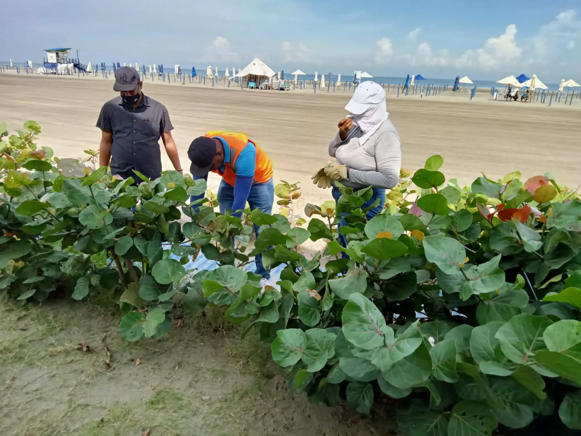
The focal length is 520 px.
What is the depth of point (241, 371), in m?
2.128
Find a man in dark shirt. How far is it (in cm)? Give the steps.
Position in the image: (135, 129)
Opposite edges: (121, 68), (144, 175)
Size in the image = √((144 − 121)² + (175 − 68)²) = 109 px
Actual size ≈ 77.8 cm
Depth = focal length × actual size ÷ size in the image = 520 × 77.8 ÷ 109 = 371.2 cm
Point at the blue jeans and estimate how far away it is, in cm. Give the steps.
Position in the image: (255, 201)
Opposite edges: (222, 179), (269, 278)
Size in the image = √((269 − 222)² + (278 − 179)²) = 110 px
Actual size ≈ 75.6 cm
Depth = focal length × actual size ÷ size in the image = 520 × 75.6 ÷ 110 = 357.4 cm
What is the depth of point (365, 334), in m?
1.533
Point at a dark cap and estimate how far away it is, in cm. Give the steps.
Position in the image: (202, 156)
Opposite edges: (197, 177), (205, 136)
Size in the image = √((205 − 197)² + (177 − 136)²) = 42 px
Actual size ≈ 23.6 cm
Depth = focal length × actual size ÷ size in the image = 520 × 23.6 ÷ 42 = 292.2 cm
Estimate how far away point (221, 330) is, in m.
2.330
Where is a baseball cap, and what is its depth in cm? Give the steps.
Position in the image: (365, 97)
Opposite edges: (347, 110), (380, 87)
Size in the image = √((380 − 347)² + (110 − 87)²) = 40 px
Actual size ≈ 25.0 cm
Depth = focal length × actual size ÷ size in the image = 520 × 25.0 ÷ 40 = 325.0 cm
